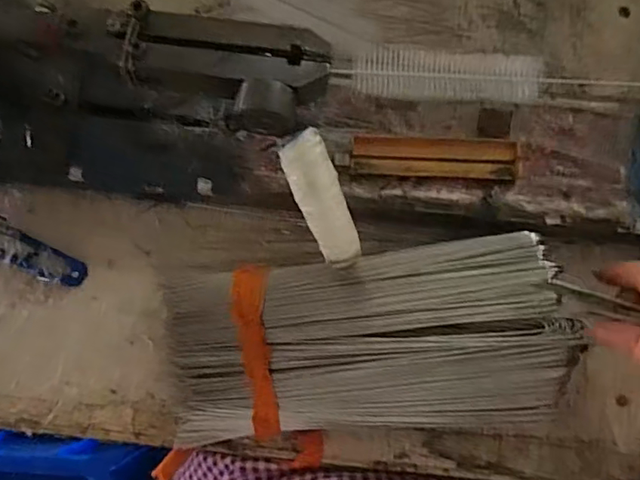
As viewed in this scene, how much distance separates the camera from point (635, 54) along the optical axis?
0.446 meters

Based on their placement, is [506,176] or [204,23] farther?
[506,176]

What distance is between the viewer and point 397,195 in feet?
1.242

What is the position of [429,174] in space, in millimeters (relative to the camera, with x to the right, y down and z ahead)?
(78, -47, 383)

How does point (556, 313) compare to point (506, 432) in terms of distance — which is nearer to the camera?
point (556, 313)

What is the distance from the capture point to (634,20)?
456 mm

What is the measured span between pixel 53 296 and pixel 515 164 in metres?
0.357

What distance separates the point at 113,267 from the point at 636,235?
38.5cm

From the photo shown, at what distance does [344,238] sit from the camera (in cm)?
32.2

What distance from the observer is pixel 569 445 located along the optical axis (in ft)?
1.277

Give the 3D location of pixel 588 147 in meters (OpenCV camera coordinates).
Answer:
(0.196, -0.068, 0.390)

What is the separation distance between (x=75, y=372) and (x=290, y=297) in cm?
17.5

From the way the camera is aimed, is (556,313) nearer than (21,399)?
Yes

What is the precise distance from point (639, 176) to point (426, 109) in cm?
16.1

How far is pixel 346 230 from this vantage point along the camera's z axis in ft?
1.055

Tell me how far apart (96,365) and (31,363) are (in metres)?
0.048

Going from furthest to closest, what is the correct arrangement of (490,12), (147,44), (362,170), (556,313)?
(490,12), (362,170), (556,313), (147,44)

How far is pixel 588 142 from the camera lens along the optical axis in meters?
0.391

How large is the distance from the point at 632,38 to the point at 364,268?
0.312 m

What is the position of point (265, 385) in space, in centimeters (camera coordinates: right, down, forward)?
(-3.6, 9.6, 35.2)

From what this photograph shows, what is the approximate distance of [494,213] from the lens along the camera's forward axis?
1.242 ft

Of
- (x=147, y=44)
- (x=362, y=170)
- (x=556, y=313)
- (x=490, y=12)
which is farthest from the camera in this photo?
(x=490, y=12)

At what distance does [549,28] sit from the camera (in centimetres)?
45.4
